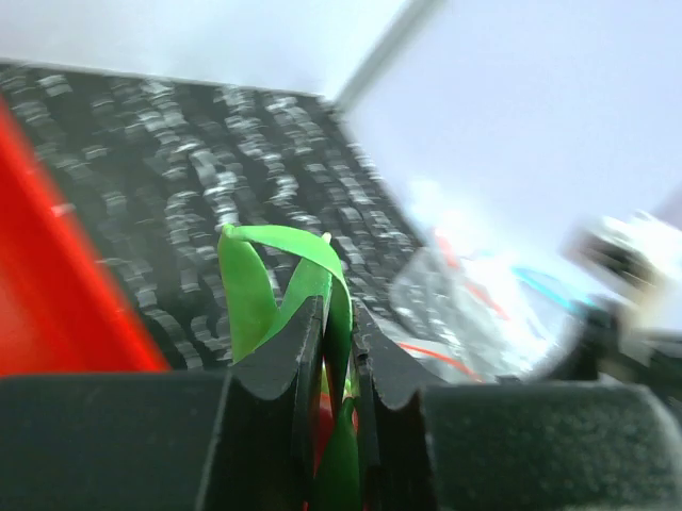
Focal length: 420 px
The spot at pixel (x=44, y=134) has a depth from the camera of 0.440 meters.
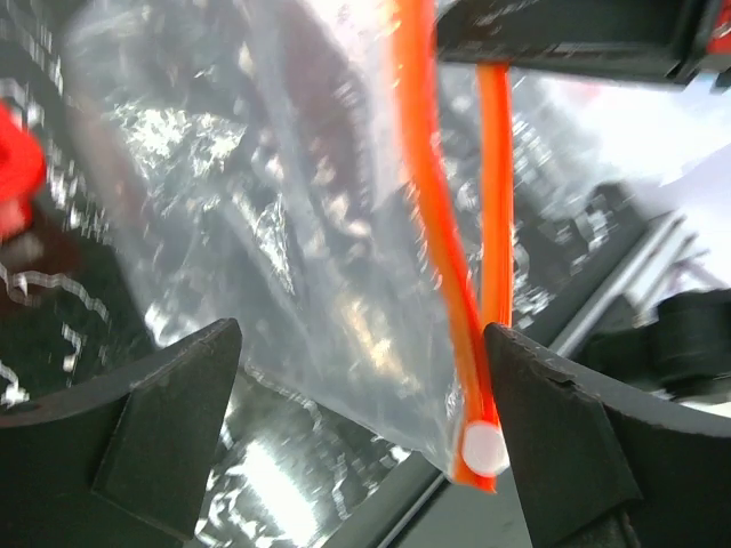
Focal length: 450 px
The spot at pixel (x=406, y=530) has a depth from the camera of 0.332 meters.
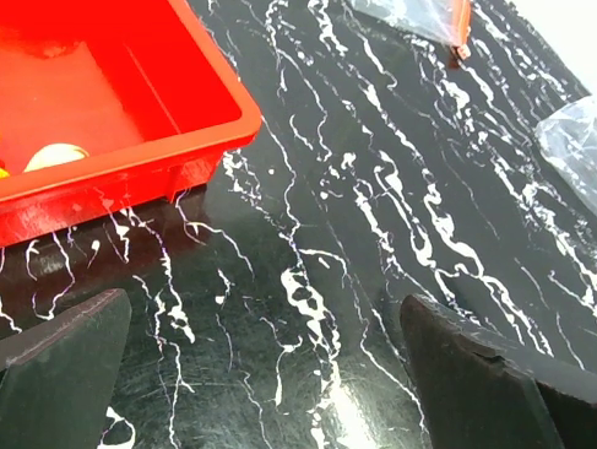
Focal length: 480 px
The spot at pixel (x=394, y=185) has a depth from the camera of 0.448 meters.
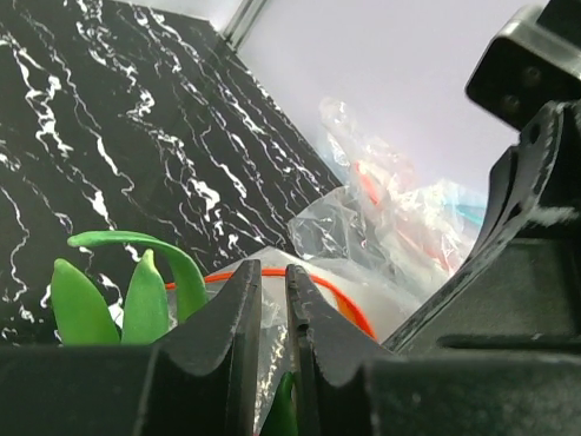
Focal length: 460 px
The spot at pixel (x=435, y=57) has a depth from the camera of 0.650 meters.
